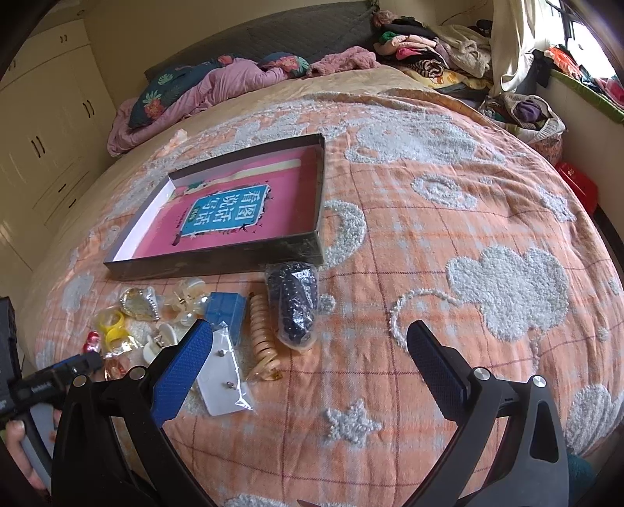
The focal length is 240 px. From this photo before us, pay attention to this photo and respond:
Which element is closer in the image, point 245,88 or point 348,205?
point 348,205

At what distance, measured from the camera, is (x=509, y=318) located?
0.451 feet

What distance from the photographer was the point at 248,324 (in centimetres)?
19.2

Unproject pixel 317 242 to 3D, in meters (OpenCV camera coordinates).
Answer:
(0.006, -0.011, 0.191)

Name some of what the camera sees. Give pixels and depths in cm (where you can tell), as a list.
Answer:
- shallow dark box [218,259]: 21.3 cm
- earring card [222,374]: 15.1 cm
- coiled beige bracelet [263,332]
- orange plaid blanket [429,234]: 20.1 cm

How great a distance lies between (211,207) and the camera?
31.2 centimetres

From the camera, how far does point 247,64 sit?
111.4 cm

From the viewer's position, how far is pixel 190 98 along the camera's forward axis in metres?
1.12

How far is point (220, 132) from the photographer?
604mm

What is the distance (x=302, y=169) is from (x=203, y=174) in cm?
19.0

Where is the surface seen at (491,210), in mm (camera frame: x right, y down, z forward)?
(205, -51, 209)

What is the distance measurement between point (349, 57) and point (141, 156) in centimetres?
126.7

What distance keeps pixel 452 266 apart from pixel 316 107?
1.953ft

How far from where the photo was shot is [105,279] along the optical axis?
27.8 cm

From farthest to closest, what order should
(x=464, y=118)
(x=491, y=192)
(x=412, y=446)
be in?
(x=464, y=118) → (x=491, y=192) → (x=412, y=446)

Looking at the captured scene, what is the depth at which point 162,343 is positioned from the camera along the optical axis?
0.533 feet

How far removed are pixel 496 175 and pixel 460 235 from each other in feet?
0.49

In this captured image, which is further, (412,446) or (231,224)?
(231,224)
